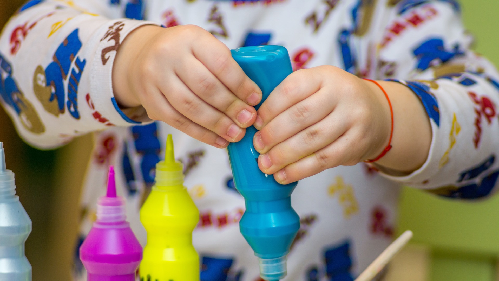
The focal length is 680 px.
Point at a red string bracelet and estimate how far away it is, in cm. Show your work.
Pixel: (392, 130)
Opposite edges: (380, 85), (382, 156)
Span in the image = sqrt((382 - 380)**2 + (156 - 85)**2) = 71 px
Physical span ~ 4.7 cm
Distance from the camera = focal length * physical span / span in the image = 680 * 4.7 / 71 = 45.0 cm
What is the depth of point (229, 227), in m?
0.601
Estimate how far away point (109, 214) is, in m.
0.382
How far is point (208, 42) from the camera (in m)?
0.379
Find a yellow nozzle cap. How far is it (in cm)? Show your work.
Pixel: (169, 167)
Opposite edges: (169, 134), (169, 185)
Span in the image = 185 - 134 = 51 px
Physical span ~ 2.9 cm
Distance from the camera = focal length * physical span / span in the image = 680 * 2.9 / 51 = 38.7 cm
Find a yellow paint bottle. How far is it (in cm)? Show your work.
Pixel: (169, 225)
Opposite edges: (168, 134), (169, 280)
Span in the image = sqrt((169 - 168)**2 + (280 - 134)**2) = 146 px
Physical span ~ 8.3 cm
Distance from the camera = focal length * physical span / span in the image = 680 * 8.3 / 146 = 38.7 cm
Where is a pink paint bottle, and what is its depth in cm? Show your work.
Pixel: (111, 241)
Opposite edges: (111, 166), (111, 280)
Span in the image = 280 - 166 = 114 px
Physical span ~ 6.4 cm
Distance from the camera = focal length * physical span / span in the image = 680 * 6.4 / 114 = 38.2 cm
